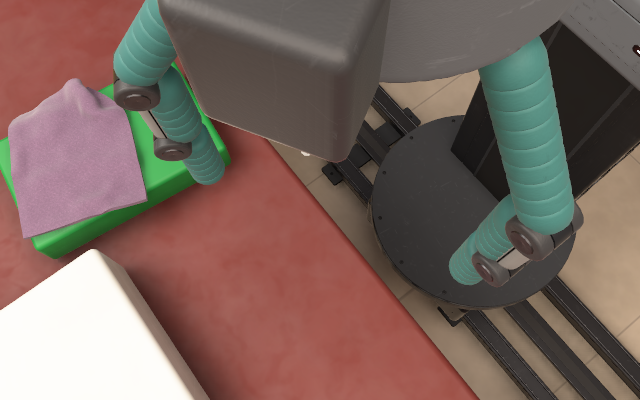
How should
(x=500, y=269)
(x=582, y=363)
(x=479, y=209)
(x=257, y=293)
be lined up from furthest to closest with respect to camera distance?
(x=582, y=363), (x=479, y=209), (x=257, y=293), (x=500, y=269)

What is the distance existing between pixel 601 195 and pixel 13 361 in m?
1.392

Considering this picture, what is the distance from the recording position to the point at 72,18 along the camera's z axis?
83.8 cm

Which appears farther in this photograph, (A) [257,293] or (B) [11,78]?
(B) [11,78]

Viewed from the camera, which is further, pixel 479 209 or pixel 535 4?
pixel 479 209

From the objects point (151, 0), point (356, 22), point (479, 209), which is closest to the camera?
point (356, 22)

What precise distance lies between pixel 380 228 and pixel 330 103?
45.06 inches

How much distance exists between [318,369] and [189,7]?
0.616m

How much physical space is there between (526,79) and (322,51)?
2.77 inches

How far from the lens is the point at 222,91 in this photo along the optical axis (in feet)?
0.336

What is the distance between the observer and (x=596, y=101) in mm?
802

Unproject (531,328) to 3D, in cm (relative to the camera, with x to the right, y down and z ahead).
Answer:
(49.6, 30.2, 136.3)

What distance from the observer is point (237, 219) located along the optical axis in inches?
28.53

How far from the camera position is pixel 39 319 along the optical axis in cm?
59.9

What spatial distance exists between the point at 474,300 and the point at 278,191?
60.3 centimetres

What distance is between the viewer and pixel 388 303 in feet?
2.241

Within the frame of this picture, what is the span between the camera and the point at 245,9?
0.084m

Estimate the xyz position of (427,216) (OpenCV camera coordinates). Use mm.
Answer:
(228, 35, 1232)

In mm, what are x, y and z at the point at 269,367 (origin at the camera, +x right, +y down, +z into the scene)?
(-58, 191, 662)

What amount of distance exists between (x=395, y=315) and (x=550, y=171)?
0.547 m

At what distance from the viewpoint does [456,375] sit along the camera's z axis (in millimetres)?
654

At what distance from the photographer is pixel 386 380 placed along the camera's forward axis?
65.3cm

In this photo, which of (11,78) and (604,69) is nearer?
(604,69)
